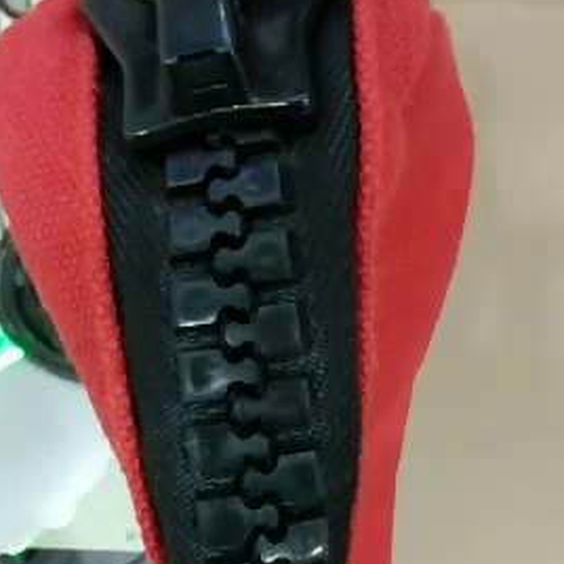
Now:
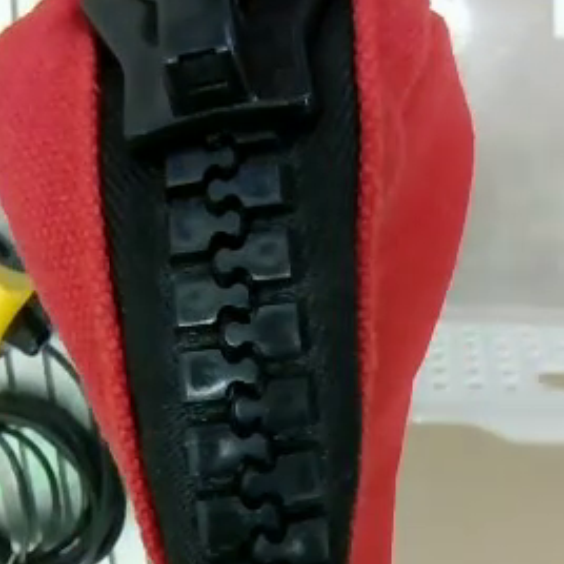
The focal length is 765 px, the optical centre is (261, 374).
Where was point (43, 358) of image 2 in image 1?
hidden
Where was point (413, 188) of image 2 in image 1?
on the gripper
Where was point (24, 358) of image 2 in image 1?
hidden
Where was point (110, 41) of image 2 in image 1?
on the gripper
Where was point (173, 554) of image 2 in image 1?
on the gripper
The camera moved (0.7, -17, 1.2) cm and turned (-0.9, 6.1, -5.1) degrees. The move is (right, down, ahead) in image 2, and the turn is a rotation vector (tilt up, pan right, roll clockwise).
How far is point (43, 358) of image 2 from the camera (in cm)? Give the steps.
In image 1: hidden, so can't triangulate
Depth ≈ 49.1 cm
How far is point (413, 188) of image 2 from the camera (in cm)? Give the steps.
In image 1: it moves with the camera, so can't triangulate
Depth ≈ 9.5 cm
